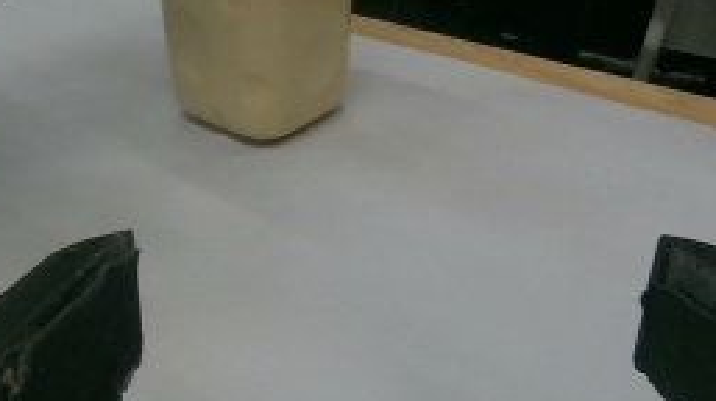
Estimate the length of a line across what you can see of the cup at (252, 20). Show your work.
True size ≈ 9.8 cm
Opposite edges: (165, 20), (349, 20)
Apparent size = 349 − 165 = 184 px
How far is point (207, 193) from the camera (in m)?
0.298
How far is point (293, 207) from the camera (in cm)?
28.9
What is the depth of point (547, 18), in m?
1.731
